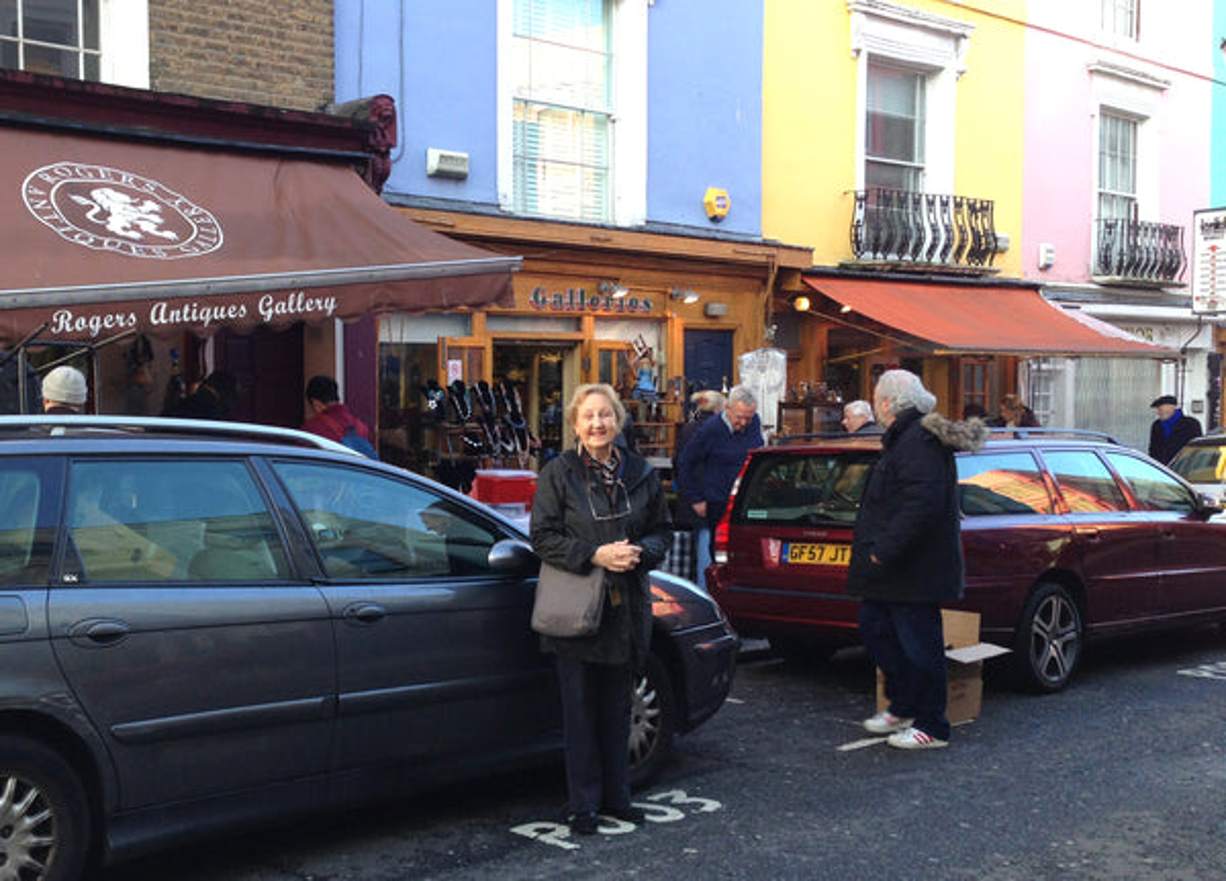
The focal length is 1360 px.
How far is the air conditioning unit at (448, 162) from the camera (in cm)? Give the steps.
Edge pixels: (426, 162), (469, 167)
Actual size ≈ 39.1 cm
Size in the image = sqrt((469 - 426)^2 + (167 - 162)^2) = 43 px
Depth = focal length * actual size / size in the image = 1360 * 39.1 / 43 = 1236.7 cm
